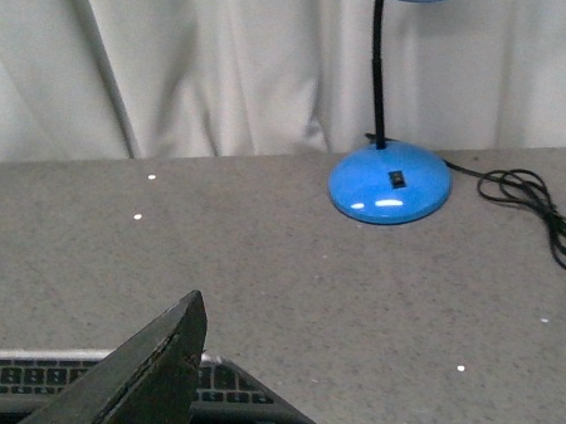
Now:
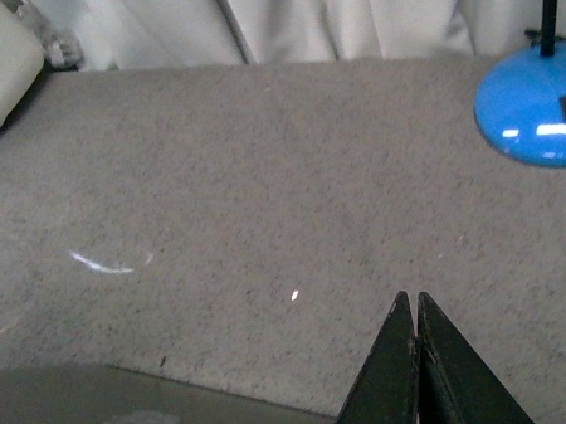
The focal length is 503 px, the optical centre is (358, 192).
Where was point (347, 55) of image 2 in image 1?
[225, 152]
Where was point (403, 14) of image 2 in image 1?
[272, 117]
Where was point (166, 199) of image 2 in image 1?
[43, 266]
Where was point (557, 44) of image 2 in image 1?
[388, 142]
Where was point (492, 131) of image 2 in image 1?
[343, 204]
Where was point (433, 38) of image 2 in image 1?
[296, 137]
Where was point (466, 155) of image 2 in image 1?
[321, 220]
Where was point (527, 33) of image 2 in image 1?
[367, 135]
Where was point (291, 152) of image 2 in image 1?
[171, 224]
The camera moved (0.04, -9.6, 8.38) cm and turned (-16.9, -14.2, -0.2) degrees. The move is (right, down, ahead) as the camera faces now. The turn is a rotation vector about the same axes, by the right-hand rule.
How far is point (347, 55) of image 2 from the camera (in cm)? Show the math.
Same point in image 1: (225, 152)
Lens distortion: small
Without the rotation = (225, 152) rotated by (16.9, 14.2, 0.2) degrees = (349, -2)
Shift in y = -2 - 55 = -57 px
Pixels from centre = -2 - 192 = -194 px
Depth = (focal length · move down - pixels from centre · move ahead) / shift = (503 · (-9.6) - (-194) · 8.38) / (-57) = (-4828.8 - (-1625.72)) / (-57) = -3203.08 / (-57) = 56.2 cm
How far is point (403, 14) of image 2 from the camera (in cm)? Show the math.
Same point in image 1: (272, 117)
Lens distortion: small
Without the rotation = (272, 117) rotated by (16.9, 14.2, 0.2) degrees = (397, -45)
Shift in y = -45 - 14 = -59 px
Pixels from centre = -45 - 192 = -237 px
Depth = (focal length · move down - pixels from centre · move ahead) / shift = (503 · (-9.6) - (-237) · 8.38) / (-59) = (-4828.8 - (-1986.06)) / (-59) = -2842.74 / (-59) = 48.2 cm
